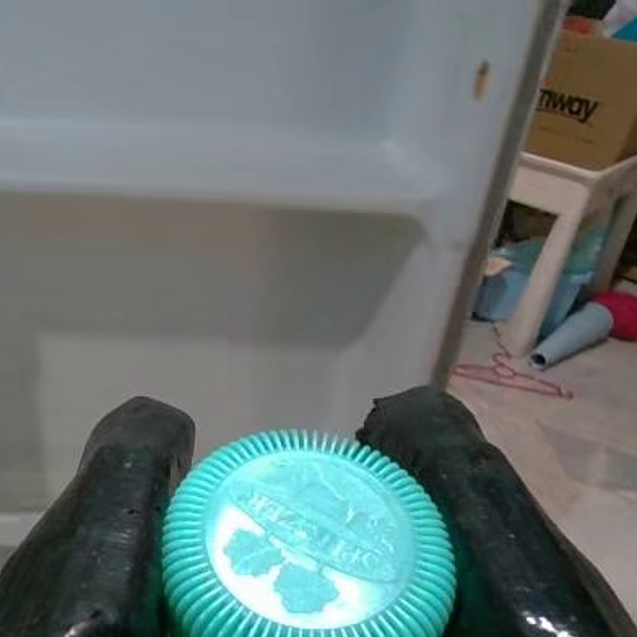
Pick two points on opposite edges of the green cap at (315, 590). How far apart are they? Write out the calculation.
True size ≈ 2.9 cm
Edge pixels: (166, 590), (454, 590)
Size in the image = 454 - 166 = 288 px
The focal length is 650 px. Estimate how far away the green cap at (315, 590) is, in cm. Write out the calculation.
Depth = focal length · true size / size in the image = 650 · 2.9 / 288 = 6.5 cm
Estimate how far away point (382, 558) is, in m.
0.067
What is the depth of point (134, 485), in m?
0.071
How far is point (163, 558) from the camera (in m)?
0.068
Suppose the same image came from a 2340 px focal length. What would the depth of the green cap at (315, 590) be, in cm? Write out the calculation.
Depth = focal length · true size / size in the image = 2340 · 2.9 / 288 = 23.6 cm
